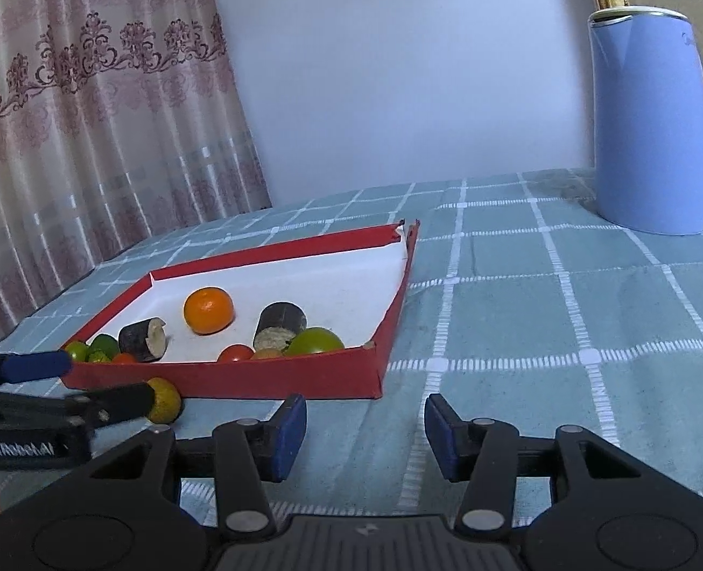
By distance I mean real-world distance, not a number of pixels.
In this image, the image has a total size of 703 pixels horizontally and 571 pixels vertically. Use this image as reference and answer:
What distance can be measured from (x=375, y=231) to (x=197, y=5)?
142.1 cm

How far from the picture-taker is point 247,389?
231 mm

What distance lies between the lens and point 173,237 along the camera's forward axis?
2.581ft

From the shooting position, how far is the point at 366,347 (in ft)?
0.67

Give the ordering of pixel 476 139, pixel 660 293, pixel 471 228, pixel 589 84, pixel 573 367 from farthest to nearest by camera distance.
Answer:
pixel 476 139 → pixel 589 84 → pixel 471 228 → pixel 660 293 → pixel 573 367

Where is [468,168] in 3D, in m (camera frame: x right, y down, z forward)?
(0.325, -0.330, 1.065)

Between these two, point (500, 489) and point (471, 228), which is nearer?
point (500, 489)

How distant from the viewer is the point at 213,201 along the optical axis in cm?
137.8

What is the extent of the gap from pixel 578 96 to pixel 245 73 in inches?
43.21

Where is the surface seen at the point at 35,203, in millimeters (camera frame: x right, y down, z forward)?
(-896, -246, 866)

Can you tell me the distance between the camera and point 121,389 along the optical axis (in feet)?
0.55

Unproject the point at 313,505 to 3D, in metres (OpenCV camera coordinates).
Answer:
(-0.017, 0.097, 0.158)

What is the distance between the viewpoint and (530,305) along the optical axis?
0.26 meters

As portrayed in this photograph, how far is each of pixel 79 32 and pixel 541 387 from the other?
4.606 feet

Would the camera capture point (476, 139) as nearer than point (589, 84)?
No

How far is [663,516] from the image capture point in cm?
4.3

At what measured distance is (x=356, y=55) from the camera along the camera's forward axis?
1063 mm

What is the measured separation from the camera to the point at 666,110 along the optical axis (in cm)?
25.9

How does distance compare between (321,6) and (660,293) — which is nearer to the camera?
(660,293)

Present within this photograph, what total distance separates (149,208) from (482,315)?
3.714 ft

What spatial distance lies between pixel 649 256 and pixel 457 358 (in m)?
0.21

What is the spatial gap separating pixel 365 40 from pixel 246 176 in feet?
2.26

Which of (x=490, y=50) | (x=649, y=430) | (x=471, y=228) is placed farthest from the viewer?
(x=490, y=50)
